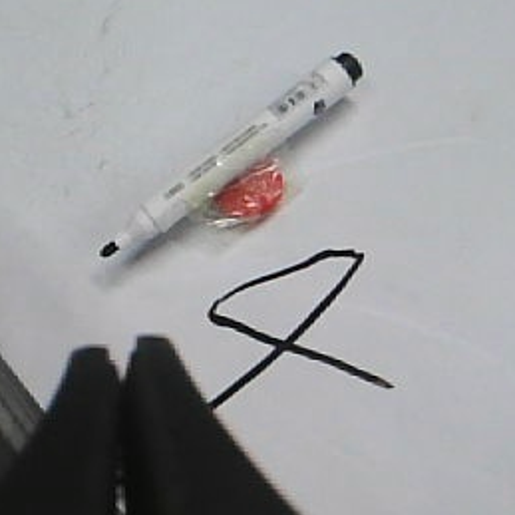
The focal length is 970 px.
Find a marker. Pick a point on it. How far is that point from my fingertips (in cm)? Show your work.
Where the fingertips would meet: at (134, 412), depth ≈ 11.7 cm
Marker: at (331, 80), depth ≈ 40.6 cm
Ahead = object depth - fingertip depth = 40.6 - 11.7 = 28.9 cm
Right of the fingertips ≈ 8.4 cm
Down from the fingertips ≈ -6.0 cm
Straight-line distance = √(ahead² + right² + down²) = √(28.9² + 8.4² + (-6.0)²) = 30.7 cm
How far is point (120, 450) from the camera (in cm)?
8.9
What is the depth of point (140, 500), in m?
0.091
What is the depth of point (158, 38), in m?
0.479
